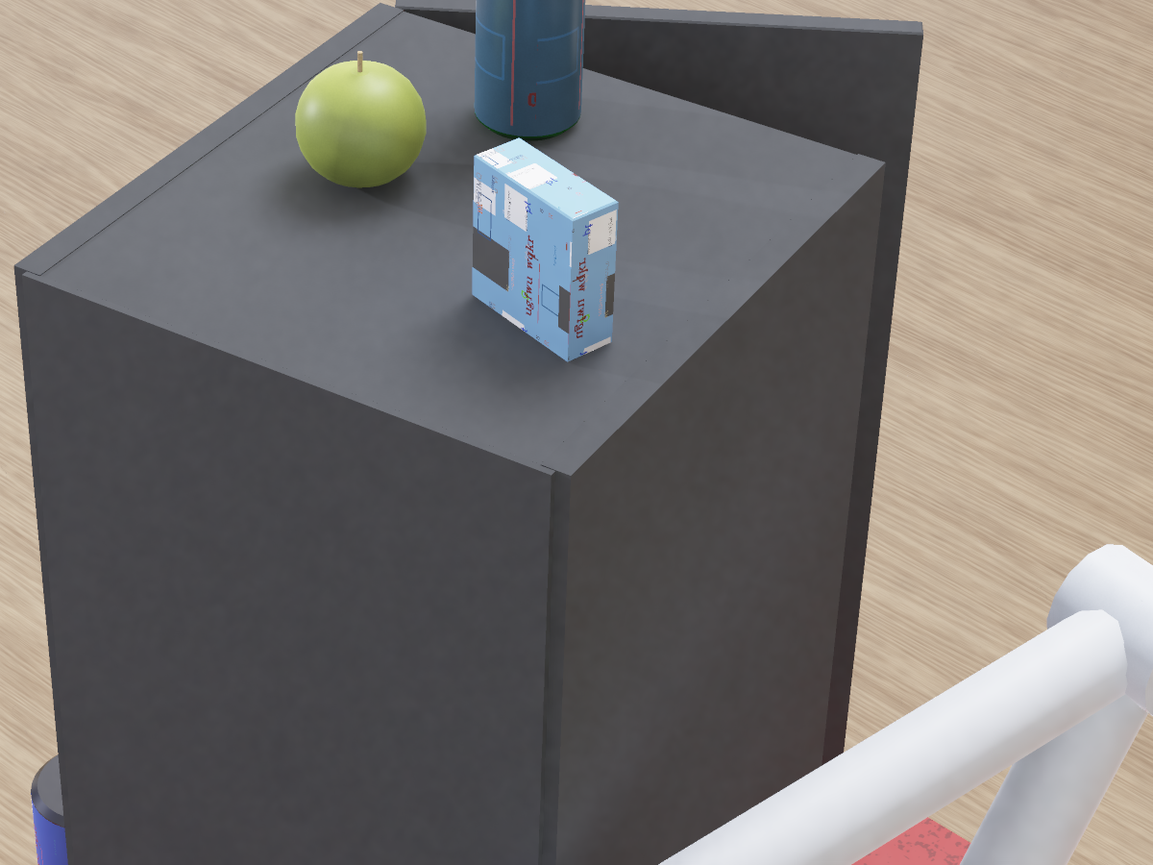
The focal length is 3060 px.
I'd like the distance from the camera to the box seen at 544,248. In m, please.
Measured from the camera, the box seen at 544,248 is 1.33 m away.
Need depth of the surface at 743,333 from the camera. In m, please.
The surface at 743,333 sits 1.41 m from the camera.
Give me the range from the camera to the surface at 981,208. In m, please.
The z-distance from the camera to the surface at 981,208 is 3.69 m.
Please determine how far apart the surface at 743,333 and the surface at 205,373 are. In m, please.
The surface at 743,333 and the surface at 205,373 sit about 0.25 m from each other.
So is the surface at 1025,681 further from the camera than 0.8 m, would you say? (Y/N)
Y
